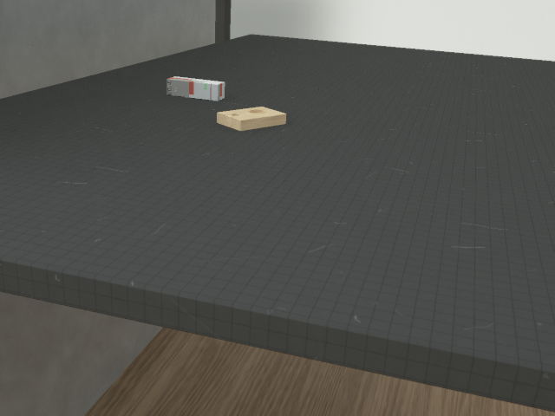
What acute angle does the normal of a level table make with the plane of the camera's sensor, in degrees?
21°
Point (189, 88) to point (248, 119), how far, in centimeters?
22 centimeters
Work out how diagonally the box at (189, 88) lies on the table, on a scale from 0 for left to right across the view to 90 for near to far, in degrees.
18°
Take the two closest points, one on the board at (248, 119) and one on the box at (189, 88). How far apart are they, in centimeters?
11 centimeters
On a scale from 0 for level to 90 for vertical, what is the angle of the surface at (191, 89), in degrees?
90°
